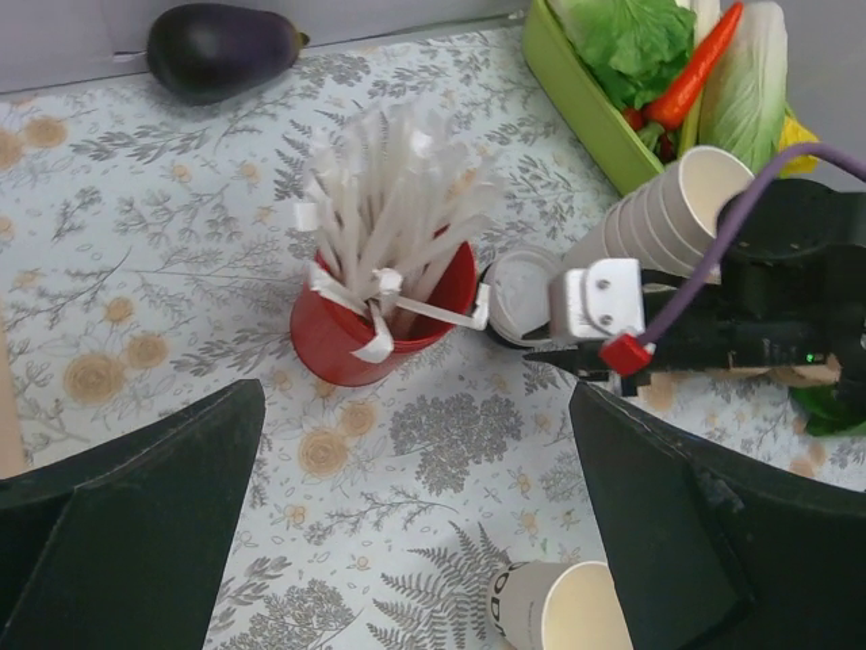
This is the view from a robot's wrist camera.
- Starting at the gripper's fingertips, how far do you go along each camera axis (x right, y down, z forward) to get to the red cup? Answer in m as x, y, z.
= (-0.064, -0.016, 0.213)
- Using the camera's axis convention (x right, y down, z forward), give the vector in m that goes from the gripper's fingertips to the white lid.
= (0.093, -0.068, 0.353)
